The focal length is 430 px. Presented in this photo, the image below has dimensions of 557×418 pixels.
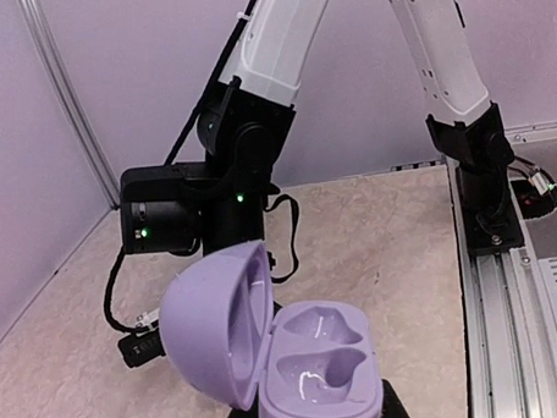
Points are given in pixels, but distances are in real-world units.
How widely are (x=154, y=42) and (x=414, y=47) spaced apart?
0.526 meters

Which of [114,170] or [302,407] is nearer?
[302,407]

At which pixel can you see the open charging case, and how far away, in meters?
[314, 379], 0.077 meters

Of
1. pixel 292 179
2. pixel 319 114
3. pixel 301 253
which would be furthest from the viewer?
pixel 292 179

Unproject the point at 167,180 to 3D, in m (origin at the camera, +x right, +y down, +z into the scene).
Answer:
(-0.091, -0.023, 0.347)

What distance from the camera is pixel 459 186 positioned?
571 millimetres

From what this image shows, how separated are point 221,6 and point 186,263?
1.411 ft

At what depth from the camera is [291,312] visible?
0.096m

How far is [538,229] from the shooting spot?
45.6 cm

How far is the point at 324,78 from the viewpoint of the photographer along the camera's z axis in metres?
0.699

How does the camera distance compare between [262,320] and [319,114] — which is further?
[319,114]

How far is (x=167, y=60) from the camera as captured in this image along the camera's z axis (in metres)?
0.761

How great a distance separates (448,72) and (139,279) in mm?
529

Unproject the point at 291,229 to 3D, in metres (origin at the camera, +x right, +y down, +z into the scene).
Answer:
(0.019, 0.030, 0.640)

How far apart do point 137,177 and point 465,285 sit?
0.350m

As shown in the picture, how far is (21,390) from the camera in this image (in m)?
0.501

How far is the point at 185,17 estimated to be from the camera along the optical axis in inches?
27.74

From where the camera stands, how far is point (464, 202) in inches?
20.79
